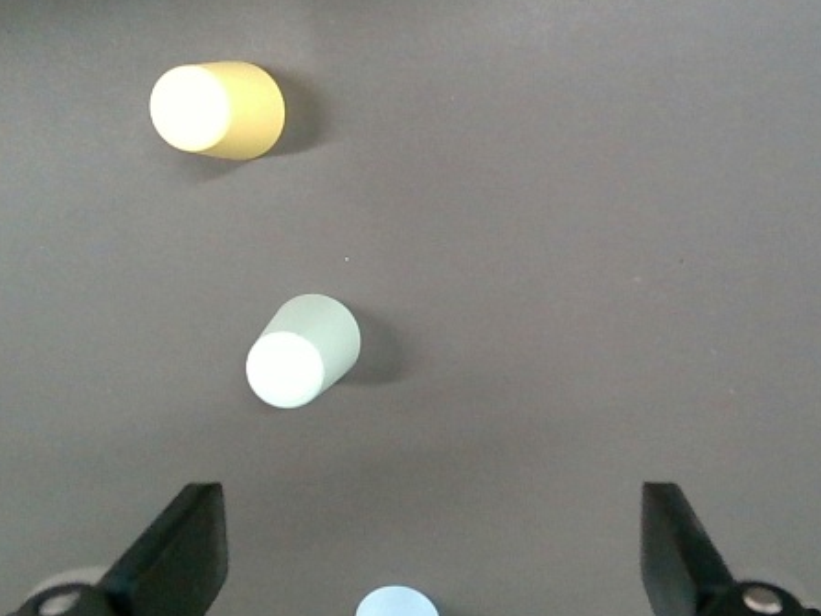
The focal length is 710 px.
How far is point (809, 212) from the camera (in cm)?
55.5
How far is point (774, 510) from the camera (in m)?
0.600
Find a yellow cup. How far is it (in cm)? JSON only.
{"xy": [223, 109], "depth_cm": 47.6}
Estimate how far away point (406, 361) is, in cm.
59.1
